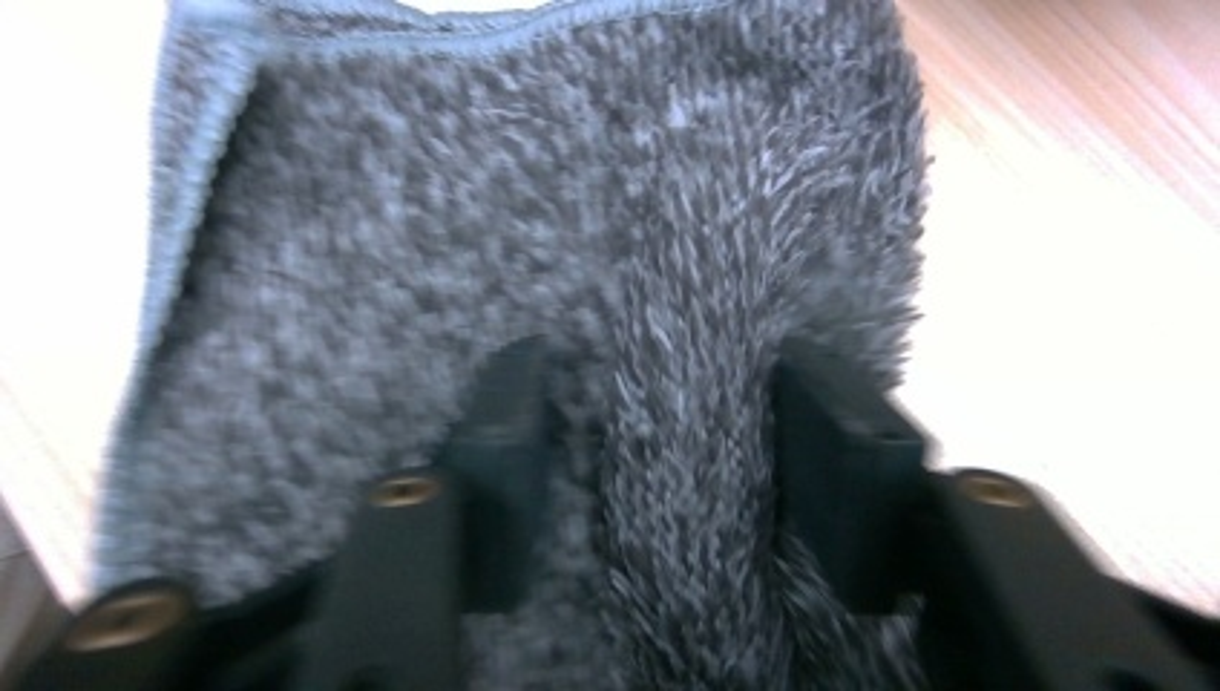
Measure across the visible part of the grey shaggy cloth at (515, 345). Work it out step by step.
Real size ≈ 12.7 cm
Endpoints: (142, 345), (902, 345)
Apparent size = 902 - 142 = 760 px
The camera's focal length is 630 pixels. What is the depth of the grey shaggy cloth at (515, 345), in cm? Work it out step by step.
Distance from the camera = focal length · real size / apparent size = 630 · 12.7 / 760 = 10.5 cm
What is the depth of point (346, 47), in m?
0.123
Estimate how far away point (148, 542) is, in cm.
9.6
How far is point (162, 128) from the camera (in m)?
0.117
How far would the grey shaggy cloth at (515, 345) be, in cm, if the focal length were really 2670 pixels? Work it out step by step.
Distance from the camera = focal length · real size / apparent size = 2670 · 12.7 / 760 = 44.6 cm
